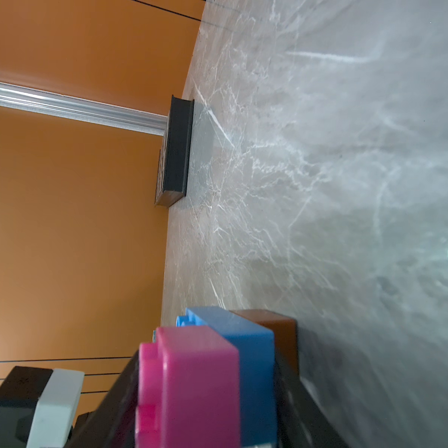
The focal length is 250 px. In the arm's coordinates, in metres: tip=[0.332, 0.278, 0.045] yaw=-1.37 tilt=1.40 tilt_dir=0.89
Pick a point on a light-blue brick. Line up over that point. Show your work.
Light-blue brick: pixel (249, 349)
Where the gripper would land: (287, 360)
Error right in the image ~ 0.018 m, after correcting for the viewing angle (in raw pixels, the point is left of the landing spot)
Error up in the image ~ 0.004 m
Image right, in the arm's axes = (cos(yaw), sin(yaw)) = (cos(-1.37), sin(-1.37)) = (0.199, -0.980)
Image up, in the arm's axes = (-sin(yaw), cos(yaw)) = (0.980, 0.199)
Move = error right * image right + error up * image up = 0.018 * (0.199, -0.980) + 0.004 * (0.980, 0.199) = (0.008, -0.017) m
Target = tip + move = (0.332, 0.278) + (0.008, -0.017) = (0.340, 0.261) m
Distance to move = sqrt(0.008**2 + (-0.017)**2) = 0.019 m
Lined up to begin with (within 0.02 m)? 0.019 < 0.02, so yes
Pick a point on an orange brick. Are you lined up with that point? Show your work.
Orange brick: pixel (286, 341)
Where the gripper would land: (287, 360)
Error right in the image ~ 0.001 m
Error up in the image ~ 0.007 m
Image right, in the arm's axes = (cos(yaw), sin(yaw)) = (cos(-1.37), sin(-1.37)) = (0.199, -0.980)
Image up, in the arm's axes = (-sin(yaw), cos(yaw)) = (0.980, 0.199)
Move = error right * image right + error up * image up = 0.001 * (0.199, -0.980) + 0.007 * (0.980, 0.199) = (0.007, 0.000) m
Target = tip + move = (0.332, 0.278) + (0.007, 0.000) = (0.339, 0.278) m
Distance to move = sqrt(0.007**2 + 0.000**2) = 0.007 m
Lined up (within 0.02 m)? 0.007 < 0.02, so yes
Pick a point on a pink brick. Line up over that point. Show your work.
Pink brick: pixel (191, 387)
Where the gripper would land: (287, 360)
Error right in the image ~ 0.031 m, after correcting for the viewing angle (in raw pixels, the point is left of the landing spot)
Error up in the image ~ -0.002 m
Image right, in the arm's axes = (cos(yaw), sin(yaw)) = (cos(-1.37), sin(-1.37)) = (0.199, -0.980)
Image up, in the arm's axes = (-sin(yaw), cos(yaw)) = (0.980, 0.199)
Move = error right * image right + error up * image up = 0.031 * (0.199, -0.980) + (-0.002) * (0.980, 0.199) = (0.004, -0.031) m
Target = tip + move = (0.332, 0.278) + (0.004, -0.031) = (0.336, 0.247) m
Distance to move = sqrt(0.004**2 + (-0.031)**2) = 0.031 m
Lined up to begin with (within 0.02 m)? 0.031 >= 0.02, so no
